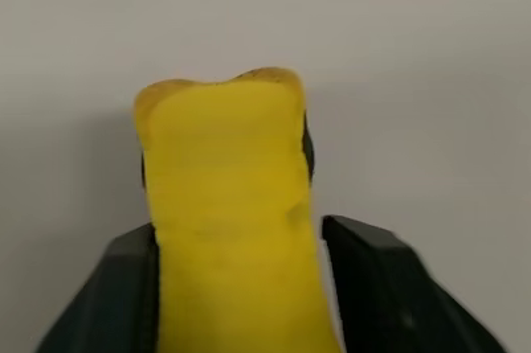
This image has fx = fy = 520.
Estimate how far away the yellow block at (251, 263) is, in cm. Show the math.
Real span ≈ 2.6 cm
Edge pixels: (160, 271), (317, 258)
Apparent span = √((317 − 160)² + (271 − 258)²) = 158 px
Distance = focal length × real span / apparent span = 520 × 2.6 / 158 = 8.6 cm
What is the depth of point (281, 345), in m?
0.080
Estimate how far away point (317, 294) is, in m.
0.084
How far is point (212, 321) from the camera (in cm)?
8.2
